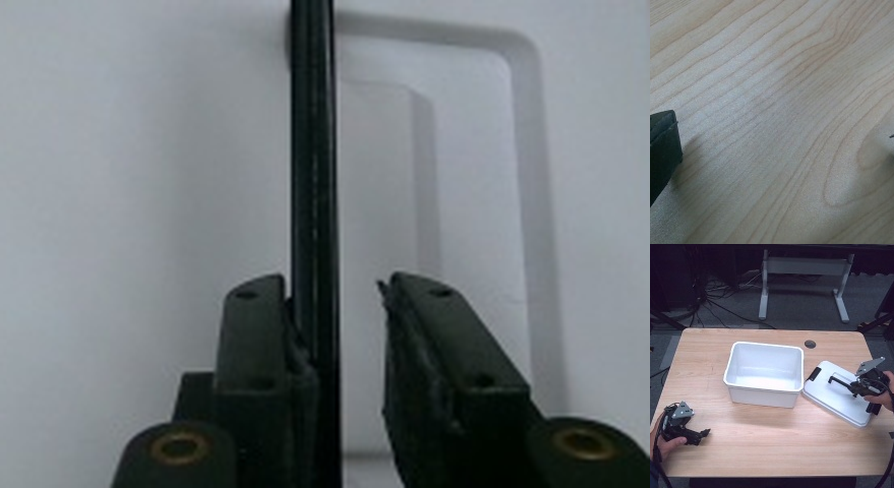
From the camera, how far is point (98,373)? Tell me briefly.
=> Point (98,373) sits 5in from the camera.
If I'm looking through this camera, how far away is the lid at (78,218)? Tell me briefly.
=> The distance between the lens and the lid at (78,218) is 5in.
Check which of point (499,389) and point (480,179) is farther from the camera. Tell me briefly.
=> As for point (499,389) and point (480,179), the farther away is point (480,179).
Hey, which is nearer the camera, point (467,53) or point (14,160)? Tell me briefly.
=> Measured from the camera, the closer of point (467,53) and point (14,160) is point (14,160).
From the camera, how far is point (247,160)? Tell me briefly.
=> In this image, the depth of point (247,160) is roughly 6in.
